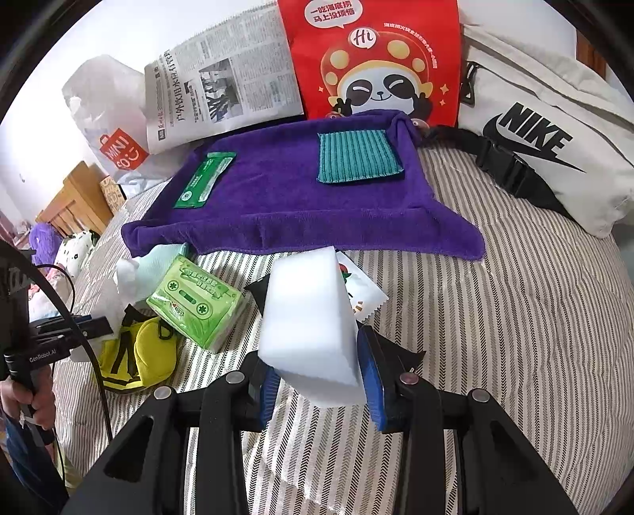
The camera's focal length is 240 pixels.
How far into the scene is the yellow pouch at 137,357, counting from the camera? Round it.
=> ~14 cm.
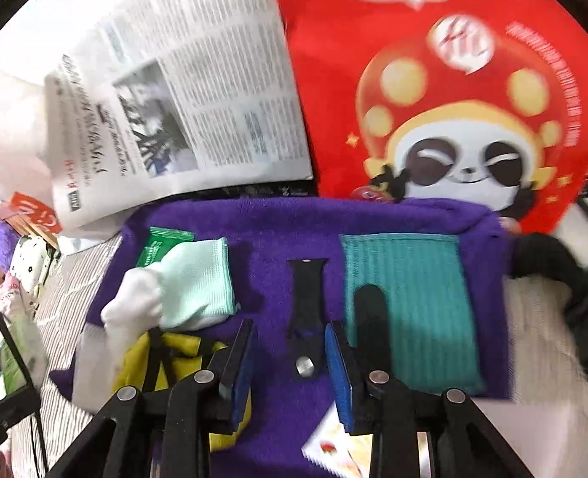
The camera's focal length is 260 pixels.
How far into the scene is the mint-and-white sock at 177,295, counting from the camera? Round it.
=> ~18 cm.
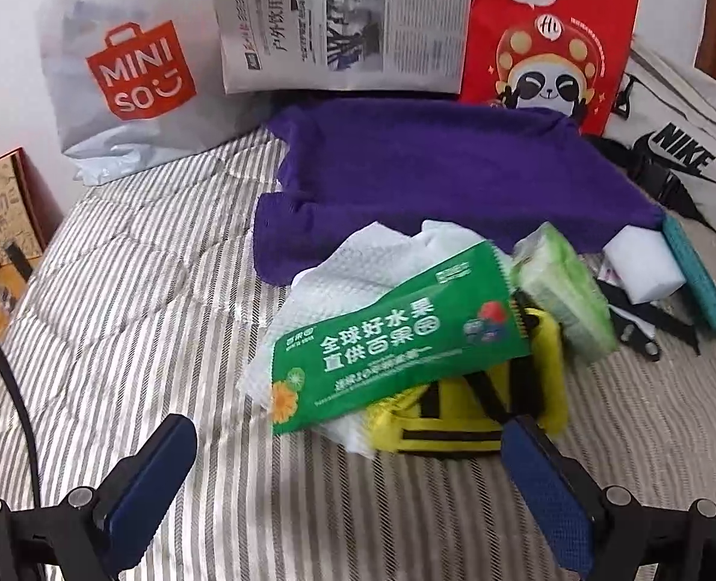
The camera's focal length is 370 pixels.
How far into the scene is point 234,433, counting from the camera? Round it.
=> ~17 cm.
